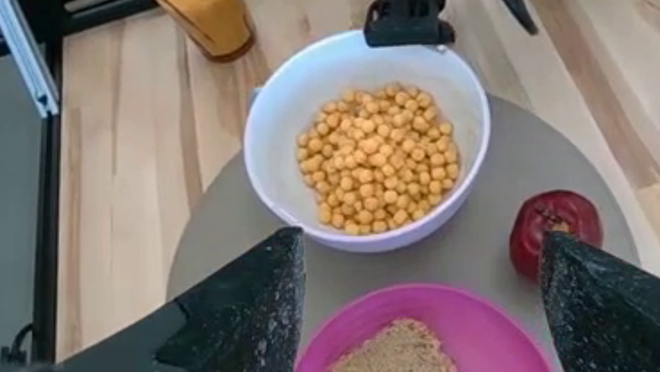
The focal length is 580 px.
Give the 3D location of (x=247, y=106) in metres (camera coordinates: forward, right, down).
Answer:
(0.588, -0.082, -0.081)

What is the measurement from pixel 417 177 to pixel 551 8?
0.816 ft

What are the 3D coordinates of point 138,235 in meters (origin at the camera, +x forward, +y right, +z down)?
(0.547, -0.174, 0.044)

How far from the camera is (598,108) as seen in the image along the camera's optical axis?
50.0cm

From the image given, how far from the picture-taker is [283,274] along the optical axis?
0.090 m

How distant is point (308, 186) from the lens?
0.496 m

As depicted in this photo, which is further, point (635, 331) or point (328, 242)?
point (328, 242)

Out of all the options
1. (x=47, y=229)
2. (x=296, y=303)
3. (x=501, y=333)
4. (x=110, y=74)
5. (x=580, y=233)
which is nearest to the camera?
(x=296, y=303)

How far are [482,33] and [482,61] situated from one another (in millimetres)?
36

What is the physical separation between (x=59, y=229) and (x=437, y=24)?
0.400 m

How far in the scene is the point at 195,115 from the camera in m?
0.597

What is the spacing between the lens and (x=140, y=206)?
56.1 cm

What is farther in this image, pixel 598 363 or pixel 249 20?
pixel 249 20

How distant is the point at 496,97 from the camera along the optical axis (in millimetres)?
527

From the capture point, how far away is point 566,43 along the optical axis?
21.13 inches

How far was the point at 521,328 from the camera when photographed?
416 millimetres

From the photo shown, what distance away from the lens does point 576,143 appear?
0.491 metres

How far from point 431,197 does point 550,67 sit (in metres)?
0.189

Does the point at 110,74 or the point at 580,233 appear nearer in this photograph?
the point at 580,233

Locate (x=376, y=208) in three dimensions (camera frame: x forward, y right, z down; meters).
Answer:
(0.463, 0.038, 0.017)

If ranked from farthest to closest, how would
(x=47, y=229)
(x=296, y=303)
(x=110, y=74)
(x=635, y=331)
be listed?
(x=110, y=74)
(x=47, y=229)
(x=296, y=303)
(x=635, y=331)

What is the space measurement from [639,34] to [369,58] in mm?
264
